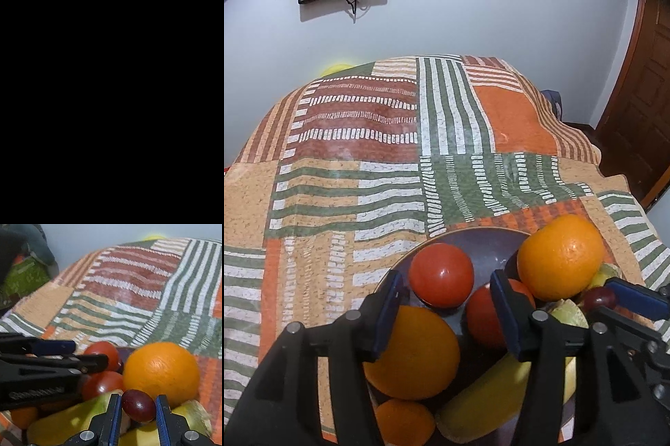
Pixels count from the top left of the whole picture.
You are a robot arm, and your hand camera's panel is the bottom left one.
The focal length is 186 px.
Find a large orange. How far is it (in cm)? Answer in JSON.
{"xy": [162, 374], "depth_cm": 13.7}
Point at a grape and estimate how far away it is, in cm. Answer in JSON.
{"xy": [138, 405], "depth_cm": 11.7}
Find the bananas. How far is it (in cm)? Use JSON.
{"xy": [142, 445], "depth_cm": 12.7}
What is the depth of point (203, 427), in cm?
12.0
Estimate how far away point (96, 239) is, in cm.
112.0
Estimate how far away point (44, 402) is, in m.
0.097
